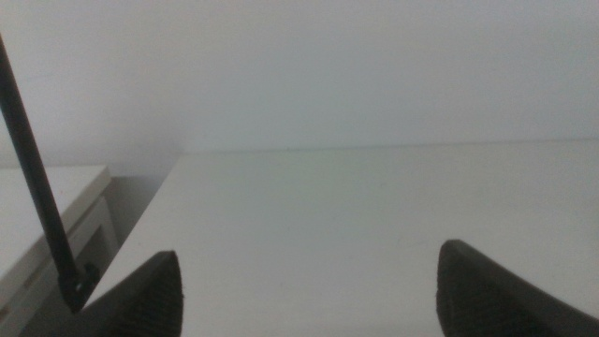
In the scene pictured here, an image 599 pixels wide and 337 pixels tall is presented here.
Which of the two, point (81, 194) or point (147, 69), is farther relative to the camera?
point (147, 69)

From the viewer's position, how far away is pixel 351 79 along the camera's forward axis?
0.601 meters

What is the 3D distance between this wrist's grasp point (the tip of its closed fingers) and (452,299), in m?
0.036

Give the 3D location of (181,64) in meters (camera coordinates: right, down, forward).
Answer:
(-0.172, -0.149, 0.595)

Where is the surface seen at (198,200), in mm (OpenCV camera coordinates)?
(-133, 38, 536)

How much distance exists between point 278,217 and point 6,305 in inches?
11.18

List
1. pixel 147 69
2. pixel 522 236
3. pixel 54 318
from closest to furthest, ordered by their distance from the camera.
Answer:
pixel 522 236
pixel 54 318
pixel 147 69

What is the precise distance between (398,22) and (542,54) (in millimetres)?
205

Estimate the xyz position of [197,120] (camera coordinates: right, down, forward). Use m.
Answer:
(-0.158, -0.075, 0.632)

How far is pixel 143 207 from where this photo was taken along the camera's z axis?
0.702 metres

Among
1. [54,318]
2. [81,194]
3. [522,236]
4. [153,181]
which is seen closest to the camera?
[522,236]

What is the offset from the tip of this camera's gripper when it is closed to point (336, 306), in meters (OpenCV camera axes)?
(0.023, 0.086, 0.237)

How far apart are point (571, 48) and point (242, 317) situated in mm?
553

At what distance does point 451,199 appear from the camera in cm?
50.4

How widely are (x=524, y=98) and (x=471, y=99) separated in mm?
75

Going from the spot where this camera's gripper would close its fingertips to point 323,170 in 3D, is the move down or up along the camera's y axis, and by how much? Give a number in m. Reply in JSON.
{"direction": "up", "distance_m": 0.028}

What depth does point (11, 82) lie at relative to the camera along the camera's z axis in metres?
0.355

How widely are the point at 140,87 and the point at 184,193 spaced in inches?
6.96

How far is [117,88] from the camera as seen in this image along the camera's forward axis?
2.008 ft

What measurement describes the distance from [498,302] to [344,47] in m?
0.534

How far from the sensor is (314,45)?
58.1 cm

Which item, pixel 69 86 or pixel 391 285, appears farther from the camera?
pixel 69 86

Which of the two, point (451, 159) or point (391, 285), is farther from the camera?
point (451, 159)

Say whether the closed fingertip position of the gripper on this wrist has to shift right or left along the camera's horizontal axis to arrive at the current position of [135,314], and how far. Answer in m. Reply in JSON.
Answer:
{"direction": "left", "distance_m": 0.039}

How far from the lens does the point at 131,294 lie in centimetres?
9.1

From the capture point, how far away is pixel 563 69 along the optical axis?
590 mm

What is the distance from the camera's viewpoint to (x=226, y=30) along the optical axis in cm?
57.3
